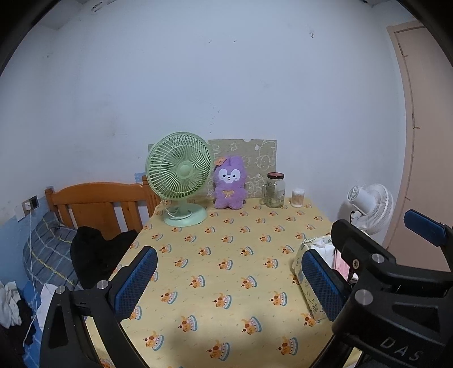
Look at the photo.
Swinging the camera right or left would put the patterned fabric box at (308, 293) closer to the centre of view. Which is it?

right

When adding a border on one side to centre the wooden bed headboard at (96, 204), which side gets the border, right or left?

left

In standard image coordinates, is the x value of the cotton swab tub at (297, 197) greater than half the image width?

yes

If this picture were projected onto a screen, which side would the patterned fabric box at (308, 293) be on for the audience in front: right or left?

right

